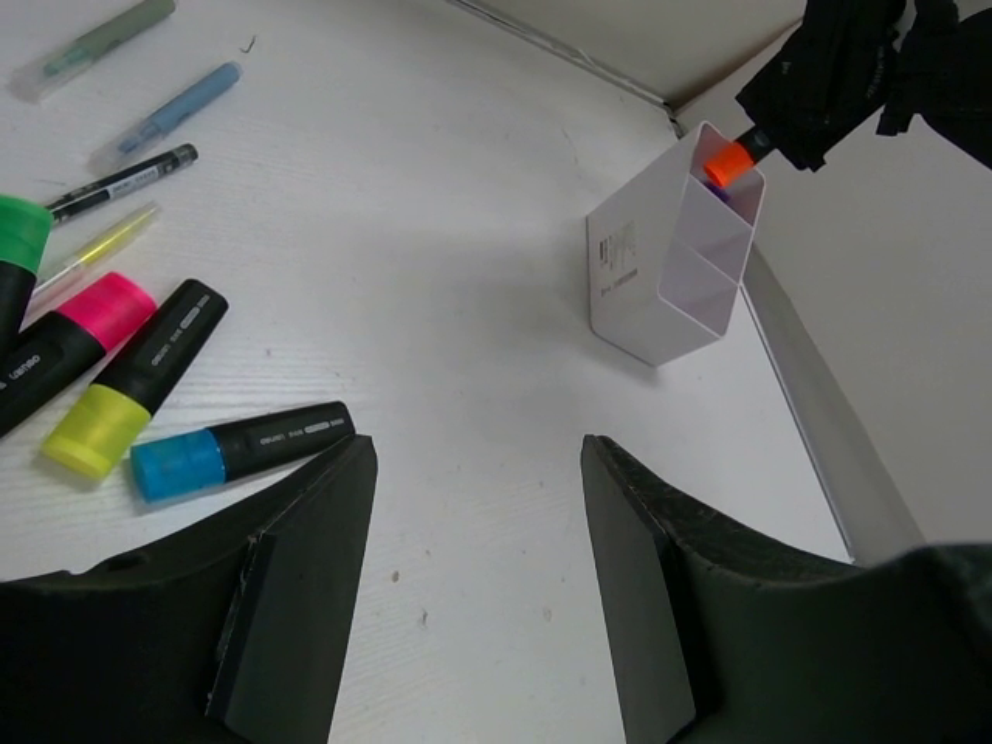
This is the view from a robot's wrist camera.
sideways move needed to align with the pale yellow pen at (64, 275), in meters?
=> Maybe 0.185 m left.
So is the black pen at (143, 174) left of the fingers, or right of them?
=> Left for the black pen at (143, 174).
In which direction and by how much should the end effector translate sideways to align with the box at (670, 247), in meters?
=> Maybe 0.140 m right.
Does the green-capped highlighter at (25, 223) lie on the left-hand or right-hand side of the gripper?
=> left
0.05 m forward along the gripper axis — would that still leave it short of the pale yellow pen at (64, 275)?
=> yep
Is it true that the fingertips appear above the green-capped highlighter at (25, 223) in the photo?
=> Nope.
